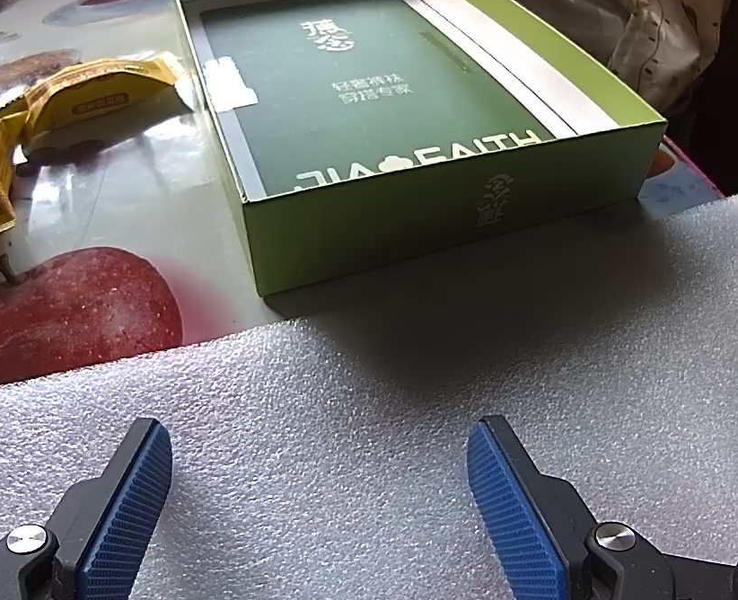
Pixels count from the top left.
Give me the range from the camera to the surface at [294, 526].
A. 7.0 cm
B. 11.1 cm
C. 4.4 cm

B.

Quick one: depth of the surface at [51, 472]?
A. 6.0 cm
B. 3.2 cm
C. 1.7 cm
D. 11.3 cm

D.

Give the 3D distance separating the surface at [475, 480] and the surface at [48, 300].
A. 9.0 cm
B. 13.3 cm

B.

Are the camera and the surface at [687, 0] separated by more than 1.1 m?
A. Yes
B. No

B.

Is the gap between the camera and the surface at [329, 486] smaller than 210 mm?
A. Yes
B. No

A.

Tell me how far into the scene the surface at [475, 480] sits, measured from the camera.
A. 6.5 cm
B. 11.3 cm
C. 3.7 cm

B.

